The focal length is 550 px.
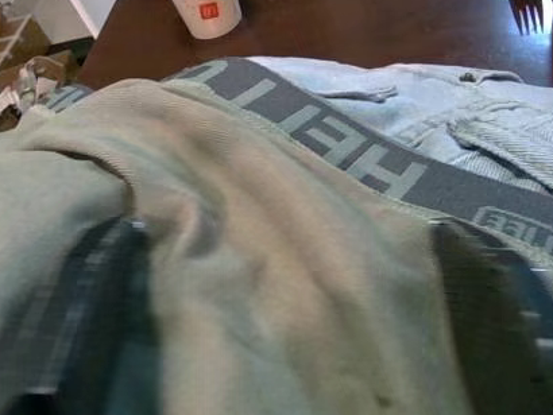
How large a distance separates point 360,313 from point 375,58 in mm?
383

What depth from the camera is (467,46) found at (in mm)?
431

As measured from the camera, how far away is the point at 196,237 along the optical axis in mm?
114

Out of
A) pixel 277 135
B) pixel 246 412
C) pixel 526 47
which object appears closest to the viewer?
pixel 246 412

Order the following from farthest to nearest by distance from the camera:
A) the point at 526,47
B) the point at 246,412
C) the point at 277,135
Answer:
1. the point at 526,47
2. the point at 277,135
3. the point at 246,412

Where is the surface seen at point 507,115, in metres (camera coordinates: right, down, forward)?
(0.085, -0.034, 0.205)

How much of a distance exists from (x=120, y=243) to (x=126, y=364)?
20 mm

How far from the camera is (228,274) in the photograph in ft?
0.36

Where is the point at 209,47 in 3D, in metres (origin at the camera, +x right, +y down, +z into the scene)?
(-0.068, -0.161, 0.540)

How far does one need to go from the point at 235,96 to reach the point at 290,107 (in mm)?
18

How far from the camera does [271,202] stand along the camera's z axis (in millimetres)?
124

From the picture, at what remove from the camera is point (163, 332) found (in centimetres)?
9.9

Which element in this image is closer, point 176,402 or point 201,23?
point 176,402

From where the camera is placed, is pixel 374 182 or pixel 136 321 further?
pixel 374 182

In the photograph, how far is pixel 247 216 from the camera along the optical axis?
123 mm

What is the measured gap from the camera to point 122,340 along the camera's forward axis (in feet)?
0.31

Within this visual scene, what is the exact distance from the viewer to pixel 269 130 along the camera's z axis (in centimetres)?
15.5

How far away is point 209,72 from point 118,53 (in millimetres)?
444

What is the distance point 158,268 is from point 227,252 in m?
0.01

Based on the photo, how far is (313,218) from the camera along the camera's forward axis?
0.391 feet

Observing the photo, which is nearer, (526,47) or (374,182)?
(374,182)

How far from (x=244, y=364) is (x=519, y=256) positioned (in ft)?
0.17

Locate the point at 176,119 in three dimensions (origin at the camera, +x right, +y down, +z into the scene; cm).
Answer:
(-2.7, -2.4, 14.6)
